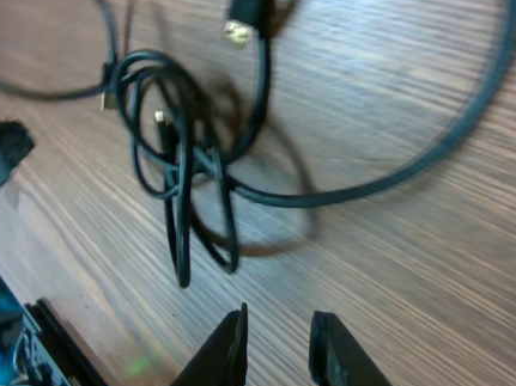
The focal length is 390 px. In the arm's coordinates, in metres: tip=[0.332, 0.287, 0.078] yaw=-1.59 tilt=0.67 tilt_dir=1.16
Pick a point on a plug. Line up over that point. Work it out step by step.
Plug: at (248, 5)
Where the gripper would land: (407, 238)
Error right in the image ≈ -0.079 m
Error up in the image ≈ 0.103 m
Image right, in the arm's axes = (cos(yaw), sin(yaw)) = (cos(-1.59), sin(-1.59)) = (-0.019, -1.000)
Image up, in the arm's axes = (-sin(yaw), cos(yaw)) = (1.000, -0.019)
Move = error right × image right + error up × image up = -0.079 × (-0.019, -1.000) + 0.103 × (1.000, -0.019) = (0.105, 0.077) m
New position = tip + move = (0.332, 0.287) + (0.105, 0.077) = (0.437, 0.364) m
Length of the move = √(0.105² + 0.077²) = 0.130 m
Lined up already (within 0.02 m)? 0.130 ≥ 0.02, so no
